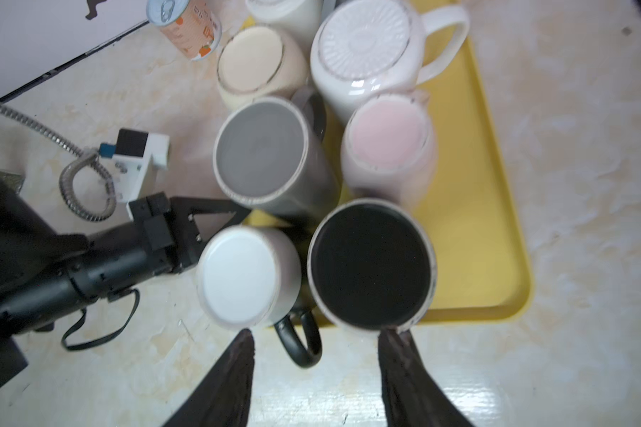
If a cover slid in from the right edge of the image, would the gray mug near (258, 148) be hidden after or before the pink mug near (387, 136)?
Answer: After
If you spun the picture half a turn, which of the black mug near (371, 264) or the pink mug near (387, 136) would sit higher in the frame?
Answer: The black mug
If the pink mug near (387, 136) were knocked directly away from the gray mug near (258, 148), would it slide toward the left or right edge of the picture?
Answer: Right
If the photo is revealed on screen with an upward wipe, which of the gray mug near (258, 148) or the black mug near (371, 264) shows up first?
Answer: The black mug
